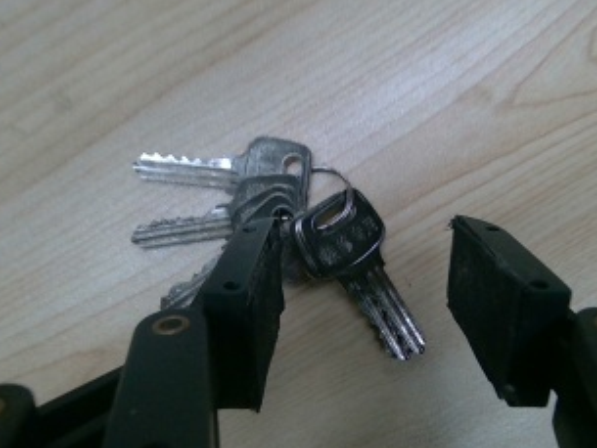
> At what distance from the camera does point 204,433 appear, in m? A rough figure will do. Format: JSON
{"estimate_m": 0.05}
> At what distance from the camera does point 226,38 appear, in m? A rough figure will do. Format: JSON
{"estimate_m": 0.13}
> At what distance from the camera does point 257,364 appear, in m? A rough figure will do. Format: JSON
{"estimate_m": 0.07}
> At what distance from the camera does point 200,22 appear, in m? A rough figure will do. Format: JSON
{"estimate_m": 0.13}
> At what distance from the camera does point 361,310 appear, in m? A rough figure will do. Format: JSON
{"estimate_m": 0.12}
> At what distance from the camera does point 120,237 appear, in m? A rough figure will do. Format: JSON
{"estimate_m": 0.13}
